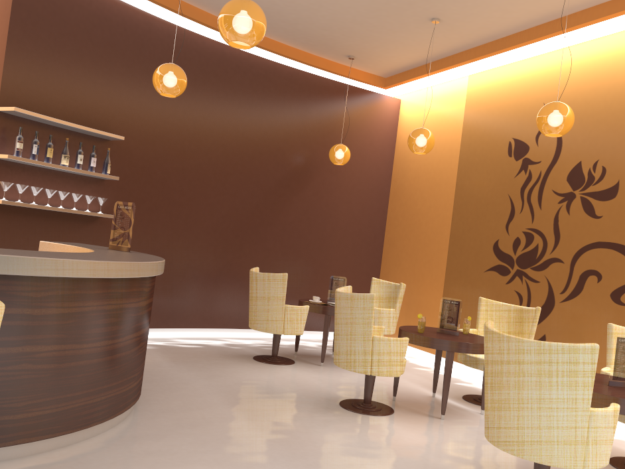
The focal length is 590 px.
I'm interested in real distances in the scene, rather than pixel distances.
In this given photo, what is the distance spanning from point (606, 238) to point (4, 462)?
539 cm

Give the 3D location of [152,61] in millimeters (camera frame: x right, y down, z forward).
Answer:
(-1880, -2041, 6959)

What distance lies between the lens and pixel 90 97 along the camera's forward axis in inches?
252

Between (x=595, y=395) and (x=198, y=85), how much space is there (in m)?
5.77

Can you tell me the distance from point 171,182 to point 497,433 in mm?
5175

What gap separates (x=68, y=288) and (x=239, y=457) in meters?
1.44

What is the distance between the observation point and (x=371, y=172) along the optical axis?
9037mm

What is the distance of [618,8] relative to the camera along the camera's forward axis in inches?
216

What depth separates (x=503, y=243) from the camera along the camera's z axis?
699cm

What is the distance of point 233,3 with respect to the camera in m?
3.49

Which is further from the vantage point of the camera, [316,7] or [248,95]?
[248,95]

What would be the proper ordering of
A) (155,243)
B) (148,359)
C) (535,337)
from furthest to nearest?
(155,243)
(535,337)
(148,359)

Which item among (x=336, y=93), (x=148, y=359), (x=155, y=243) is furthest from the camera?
(x=336, y=93)

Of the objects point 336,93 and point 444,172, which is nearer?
point 444,172

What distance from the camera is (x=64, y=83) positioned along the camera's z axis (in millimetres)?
6141

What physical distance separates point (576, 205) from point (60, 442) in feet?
17.3

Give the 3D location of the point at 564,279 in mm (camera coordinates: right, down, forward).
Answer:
(2655, 476, 6175)

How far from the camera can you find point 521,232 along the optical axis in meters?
6.77

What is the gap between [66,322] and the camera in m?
3.32

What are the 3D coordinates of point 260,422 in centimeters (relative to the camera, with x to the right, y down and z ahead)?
(-38, 138, 434)

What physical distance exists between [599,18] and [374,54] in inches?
118

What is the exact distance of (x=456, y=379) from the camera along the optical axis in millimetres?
6826

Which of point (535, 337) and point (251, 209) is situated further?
point (251, 209)
